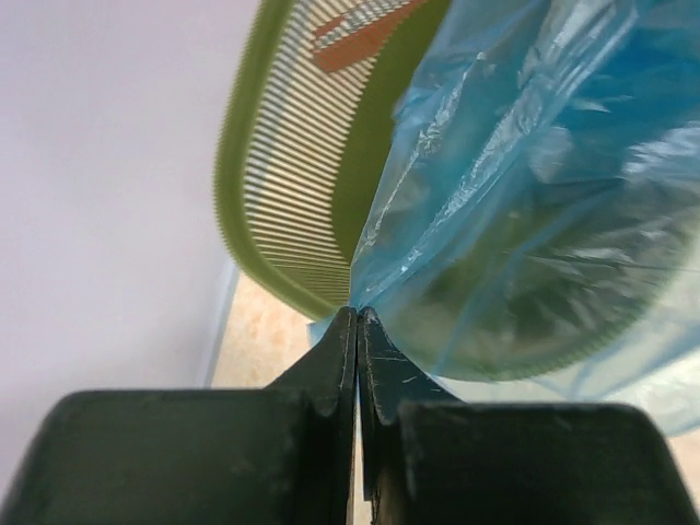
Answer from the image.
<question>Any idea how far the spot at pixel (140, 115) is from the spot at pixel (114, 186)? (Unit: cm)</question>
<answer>9.9 centimeters</answer>
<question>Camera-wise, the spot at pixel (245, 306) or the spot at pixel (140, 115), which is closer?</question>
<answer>the spot at pixel (140, 115)</answer>
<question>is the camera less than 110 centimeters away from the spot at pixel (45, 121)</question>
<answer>yes</answer>
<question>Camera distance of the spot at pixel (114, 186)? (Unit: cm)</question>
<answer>55.2 centimeters</answer>
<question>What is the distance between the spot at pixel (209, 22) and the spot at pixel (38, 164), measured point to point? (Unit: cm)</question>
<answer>29.8 centimeters</answer>
